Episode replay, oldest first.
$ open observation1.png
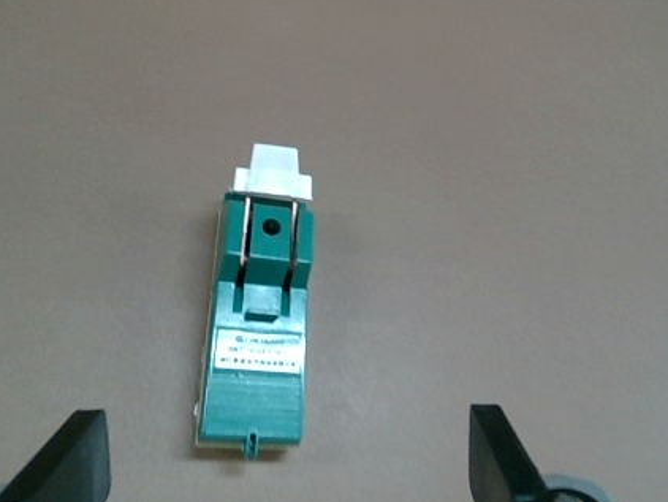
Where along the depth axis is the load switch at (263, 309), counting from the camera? About 0.271m.
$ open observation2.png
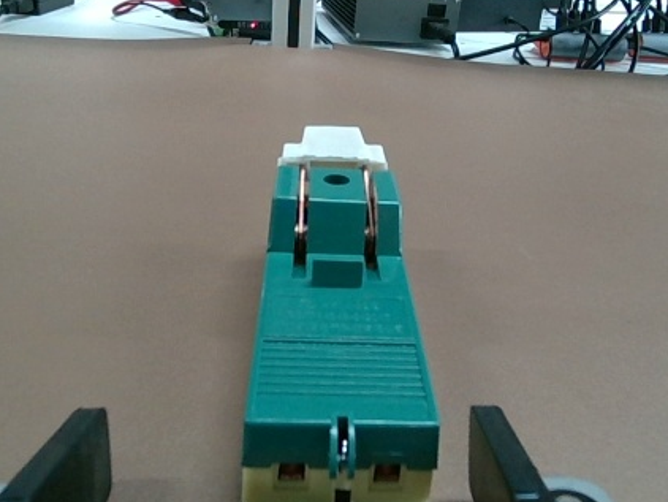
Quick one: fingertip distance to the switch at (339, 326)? About 0.032m.
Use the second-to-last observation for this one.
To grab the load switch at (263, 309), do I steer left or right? Left.
